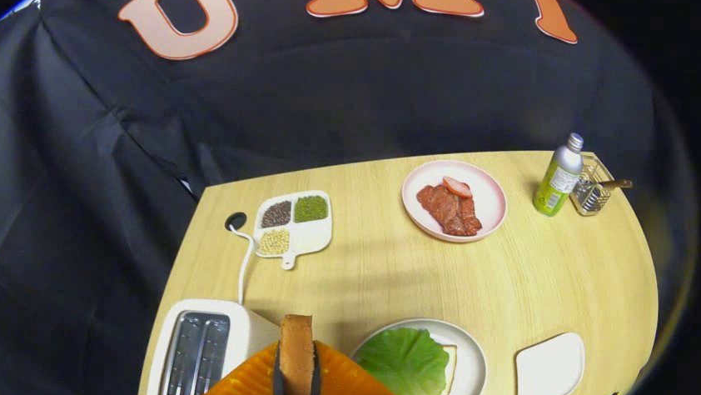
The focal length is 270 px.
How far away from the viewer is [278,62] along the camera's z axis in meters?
0.566

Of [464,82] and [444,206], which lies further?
[464,82]

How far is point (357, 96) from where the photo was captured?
2.050 ft

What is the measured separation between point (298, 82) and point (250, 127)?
9.12 inches

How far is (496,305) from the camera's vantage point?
35.2cm

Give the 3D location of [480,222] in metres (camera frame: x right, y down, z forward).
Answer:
(0.243, 0.044, 0.464)

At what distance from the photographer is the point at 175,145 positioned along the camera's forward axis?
0.784 metres

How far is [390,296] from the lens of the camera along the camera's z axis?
0.398m

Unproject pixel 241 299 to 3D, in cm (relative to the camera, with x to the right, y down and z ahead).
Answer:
(-18.8, 20.3, 41.7)

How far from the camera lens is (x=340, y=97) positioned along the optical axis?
633 millimetres

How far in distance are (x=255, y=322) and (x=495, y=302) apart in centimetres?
35.4

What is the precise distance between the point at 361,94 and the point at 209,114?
462 mm

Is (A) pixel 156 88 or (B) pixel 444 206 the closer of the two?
(B) pixel 444 206

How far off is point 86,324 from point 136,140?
0.712 meters

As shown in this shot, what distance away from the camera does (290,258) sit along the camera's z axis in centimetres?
46.6

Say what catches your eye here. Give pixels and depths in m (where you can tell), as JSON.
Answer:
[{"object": "wire basket", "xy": [594, 188]}, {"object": "green bottle", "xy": [559, 177]}, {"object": "white plate", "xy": [471, 369], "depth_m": 0.268}, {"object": "white divided dish", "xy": [295, 226], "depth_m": 0.521}, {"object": "bread slice", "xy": [298, 360], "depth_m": 0.096}, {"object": "empty white square tray", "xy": [549, 370]}]

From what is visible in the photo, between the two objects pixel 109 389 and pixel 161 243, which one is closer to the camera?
pixel 109 389

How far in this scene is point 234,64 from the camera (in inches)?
22.55
